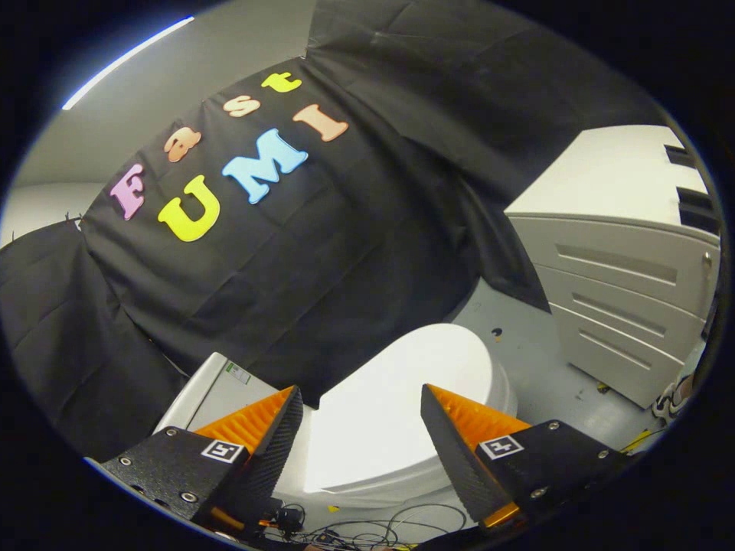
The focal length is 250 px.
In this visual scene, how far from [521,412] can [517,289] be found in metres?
0.589

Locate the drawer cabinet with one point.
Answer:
(622,306)

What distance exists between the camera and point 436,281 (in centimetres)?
114.6

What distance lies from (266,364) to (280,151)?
111.9 centimetres

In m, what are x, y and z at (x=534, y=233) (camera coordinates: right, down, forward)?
(0.242, -0.072, 0.301)

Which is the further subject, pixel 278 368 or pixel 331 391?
pixel 278 368

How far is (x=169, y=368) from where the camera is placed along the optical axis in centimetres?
80.8

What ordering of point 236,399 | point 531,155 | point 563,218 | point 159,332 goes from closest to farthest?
1. point 563,218
2. point 236,399
3. point 531,155
4. point 159,332

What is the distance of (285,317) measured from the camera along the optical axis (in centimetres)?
103.4

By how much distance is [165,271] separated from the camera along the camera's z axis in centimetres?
90.4

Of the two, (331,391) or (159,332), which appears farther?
(159,332)

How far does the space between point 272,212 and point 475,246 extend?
93.7cm

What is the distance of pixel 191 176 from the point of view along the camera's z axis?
93.1 centimetres

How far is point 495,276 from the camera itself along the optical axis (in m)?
1.050

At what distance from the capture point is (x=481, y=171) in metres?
0.793

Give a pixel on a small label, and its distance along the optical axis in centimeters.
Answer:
(237, 373), 43.1 centimeters

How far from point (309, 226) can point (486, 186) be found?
2.426 ft

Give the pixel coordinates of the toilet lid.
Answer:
(396, 405)

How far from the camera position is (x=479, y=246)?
1066 millimetres

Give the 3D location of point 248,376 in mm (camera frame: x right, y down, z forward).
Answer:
(-250, 242, 444)
